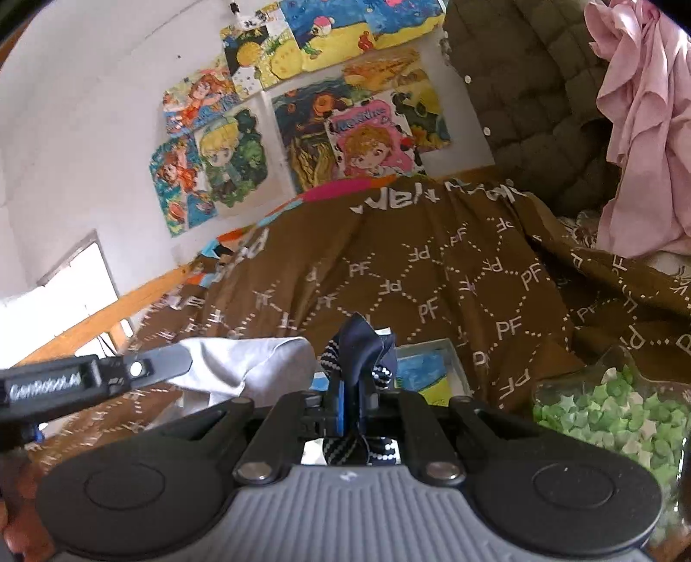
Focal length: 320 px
The distance from the camera to point 142,220 is one thousand one hundred forty millimetres.
The distance between the lens and point 540,477 is forty-eight millimetres.
Between point 467,242 and point 262,88, the one that comes first in depth is point 467,242.
Point 142,220 and point 133,210 sit about seventy-nine millimetres from each other.
From the camera's viewpoint, the closer of point 133,210 and point 550,248 is point 550,248.
The actual distance between point 550,248 and point 467,242 is close to one hundred twenty-eight millimetres.
From the viewpoint of this photo, point 520,114 is five hundred twenty-five millimetres away.
The distance separating point 540,477 and point 262,88 is roughly one thousand one hundred ninety-three millimetres.
